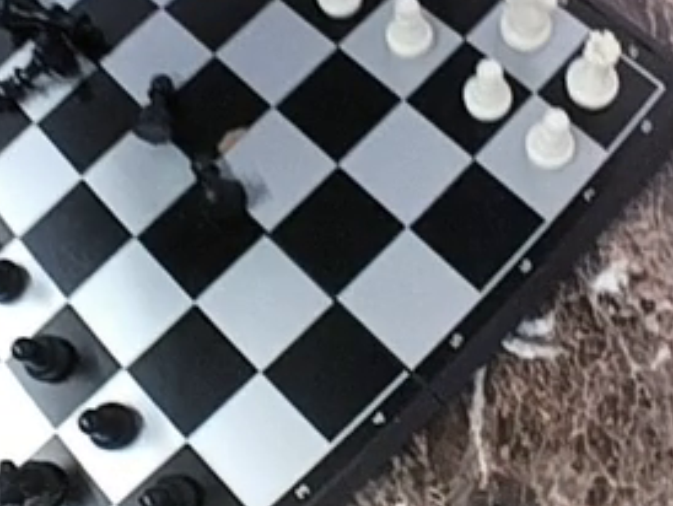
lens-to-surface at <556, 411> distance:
0.263 m
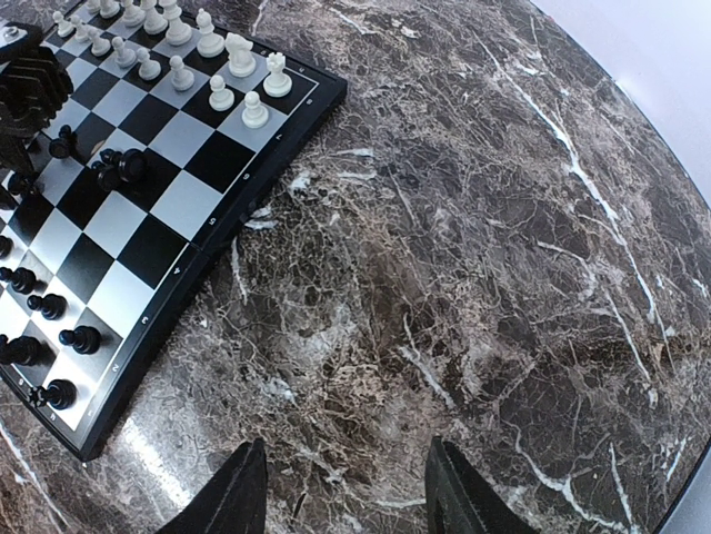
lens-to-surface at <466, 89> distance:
0.256 m
